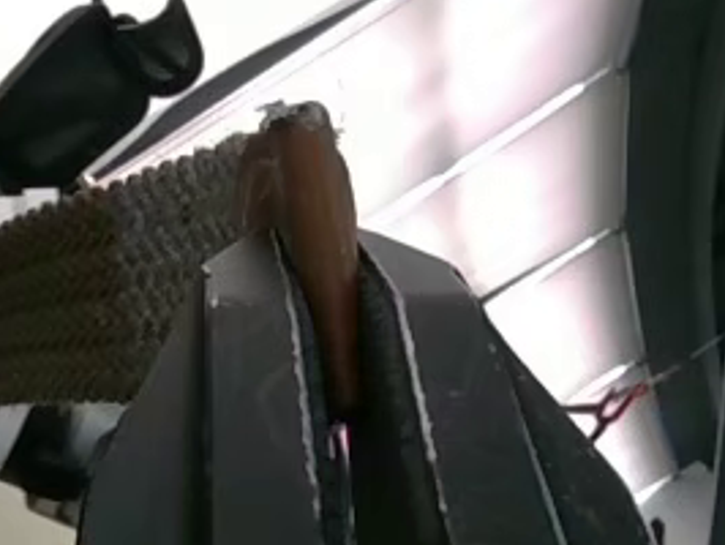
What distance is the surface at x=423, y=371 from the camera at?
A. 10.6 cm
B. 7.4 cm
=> B. 7.4 cm
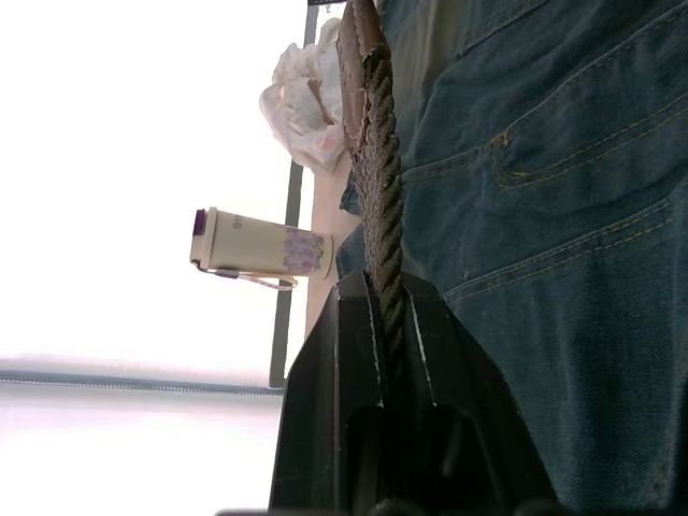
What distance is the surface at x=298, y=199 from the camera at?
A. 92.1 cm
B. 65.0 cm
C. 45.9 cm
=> A. 92.1 cm
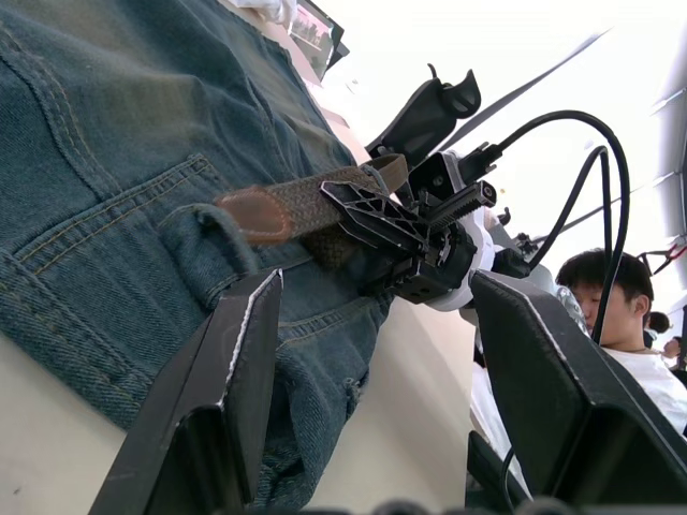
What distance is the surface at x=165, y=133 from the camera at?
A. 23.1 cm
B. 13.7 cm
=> A. 23.1 cm
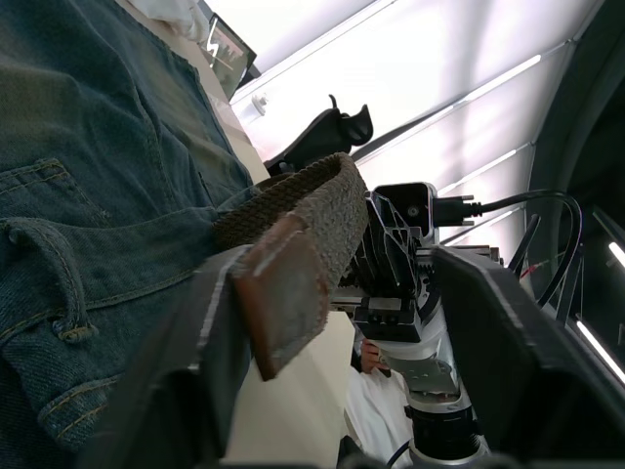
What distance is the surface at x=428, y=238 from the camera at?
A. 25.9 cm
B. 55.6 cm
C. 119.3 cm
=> A. 25.9 cm
